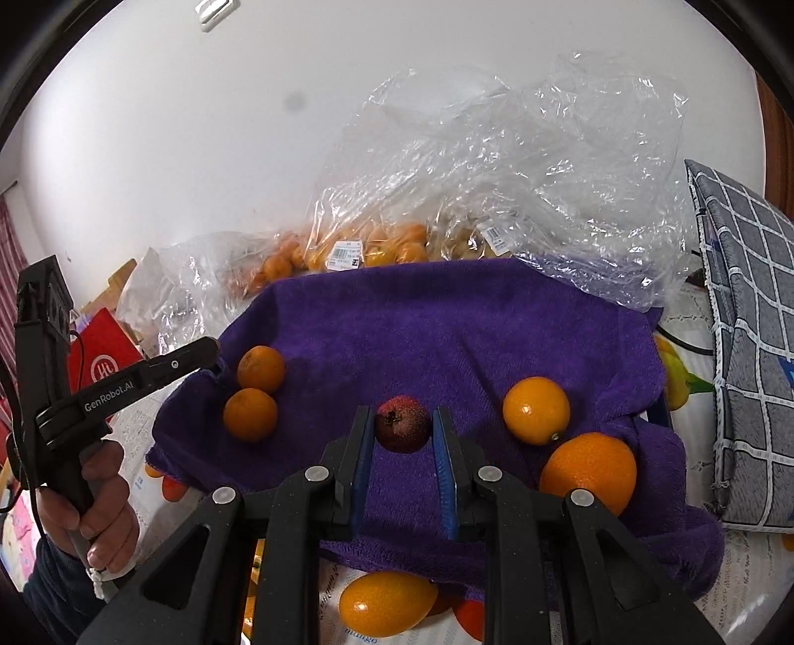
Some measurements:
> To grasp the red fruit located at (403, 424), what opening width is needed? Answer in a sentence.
The estimated width of the red fruit located at (403, 424) is 0.023 m.
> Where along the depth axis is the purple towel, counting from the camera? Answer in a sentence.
The camera is separated from the purple towel by 0.217 m.
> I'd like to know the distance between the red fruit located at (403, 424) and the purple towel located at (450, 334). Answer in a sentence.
Taking depth into account, the red fruit located at (403, 424) and the purple towel located at (450, 334) are 0.116 m apart.
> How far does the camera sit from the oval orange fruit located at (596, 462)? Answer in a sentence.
Measured from the camera, the oval orange fruit located at (596, 462) is 0.089 m away.
